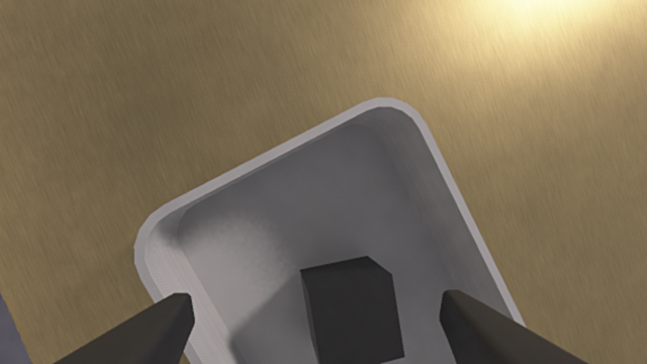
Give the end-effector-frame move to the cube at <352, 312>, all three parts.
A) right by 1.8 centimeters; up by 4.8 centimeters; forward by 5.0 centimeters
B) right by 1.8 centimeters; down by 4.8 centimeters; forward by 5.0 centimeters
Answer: B
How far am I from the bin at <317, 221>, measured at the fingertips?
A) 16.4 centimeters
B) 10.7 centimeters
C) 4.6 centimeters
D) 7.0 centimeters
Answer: B
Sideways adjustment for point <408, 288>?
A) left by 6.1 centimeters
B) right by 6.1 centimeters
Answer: B
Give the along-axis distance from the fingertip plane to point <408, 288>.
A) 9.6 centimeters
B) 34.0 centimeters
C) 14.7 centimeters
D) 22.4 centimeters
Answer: A
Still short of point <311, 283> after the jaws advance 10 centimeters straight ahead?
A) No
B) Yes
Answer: A
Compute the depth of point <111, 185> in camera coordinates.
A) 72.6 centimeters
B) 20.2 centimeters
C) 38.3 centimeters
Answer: B
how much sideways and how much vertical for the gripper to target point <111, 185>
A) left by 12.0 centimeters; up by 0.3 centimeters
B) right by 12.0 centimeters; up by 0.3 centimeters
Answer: A
